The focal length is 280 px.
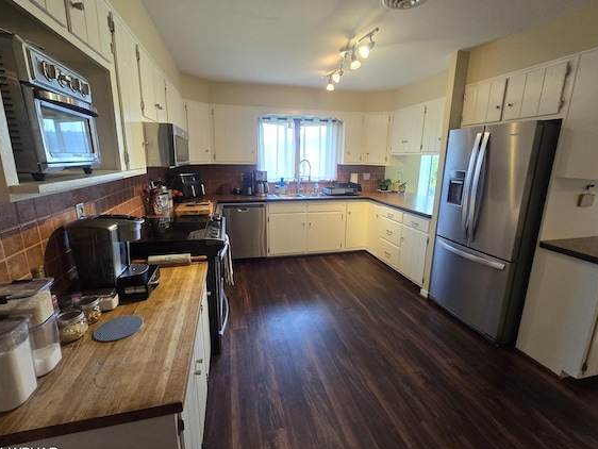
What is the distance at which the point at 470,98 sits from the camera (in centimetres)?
254

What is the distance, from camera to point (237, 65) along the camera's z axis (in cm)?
312

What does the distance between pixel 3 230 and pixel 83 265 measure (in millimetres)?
337

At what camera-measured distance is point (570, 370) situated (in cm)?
186

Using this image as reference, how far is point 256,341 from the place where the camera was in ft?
7.41

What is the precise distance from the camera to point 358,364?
2.03m

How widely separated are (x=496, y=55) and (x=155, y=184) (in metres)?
3.32

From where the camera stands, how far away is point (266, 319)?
2.56 metres

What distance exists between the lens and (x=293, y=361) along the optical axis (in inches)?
80.8

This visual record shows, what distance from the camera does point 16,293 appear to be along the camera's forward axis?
83 cm

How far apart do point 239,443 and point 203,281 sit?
0.87 m

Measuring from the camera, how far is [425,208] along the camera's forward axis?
325 cm

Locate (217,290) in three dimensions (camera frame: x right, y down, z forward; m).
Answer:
(-0.59, 0.48, 2.00)

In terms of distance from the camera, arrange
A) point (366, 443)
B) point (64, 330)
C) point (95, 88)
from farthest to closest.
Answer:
point (366, 443) → point (95, 88) → point (64, 330)

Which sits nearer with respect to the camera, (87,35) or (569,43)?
(87,35)

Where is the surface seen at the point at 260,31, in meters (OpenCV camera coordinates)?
(-0.32, -1.61, 2.28)

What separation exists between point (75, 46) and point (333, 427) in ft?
6.95

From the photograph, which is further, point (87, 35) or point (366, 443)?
point (366, 443)

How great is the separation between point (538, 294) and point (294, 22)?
9.13 feet

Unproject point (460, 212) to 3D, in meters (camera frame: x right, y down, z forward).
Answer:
(1.45, -0.11, 2.46)

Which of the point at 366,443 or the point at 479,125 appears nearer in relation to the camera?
the point at 366,443

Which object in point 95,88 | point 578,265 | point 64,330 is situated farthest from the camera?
point 578,265

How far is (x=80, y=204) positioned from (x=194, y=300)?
2.63ft
